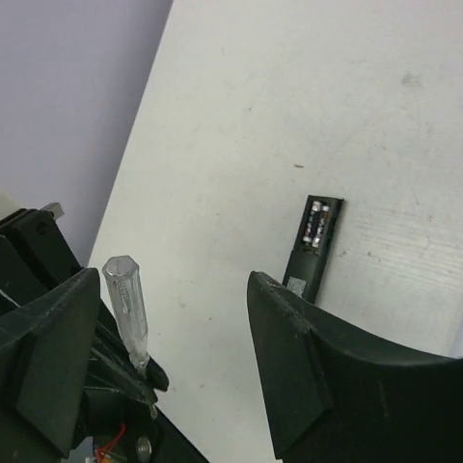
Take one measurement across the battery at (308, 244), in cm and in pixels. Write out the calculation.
Physical size: about 3.6 cm
Edges: (295, 241), (329, 251)
Size in the image = sqrt((329 - 295)^2 + (251 - 241)^2) = 35 px
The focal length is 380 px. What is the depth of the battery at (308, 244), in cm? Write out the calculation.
Distance = focal length * physical size / size in the image = 380 * 3.6 / 35 = 39.1 cm
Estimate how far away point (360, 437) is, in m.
0.06
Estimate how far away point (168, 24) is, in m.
0.71
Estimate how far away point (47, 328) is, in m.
0.09
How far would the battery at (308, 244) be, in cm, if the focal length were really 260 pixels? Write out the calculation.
Distance = focal length * physical size / size in the image = 260 * 3.6 / 35 = 26.7 cm
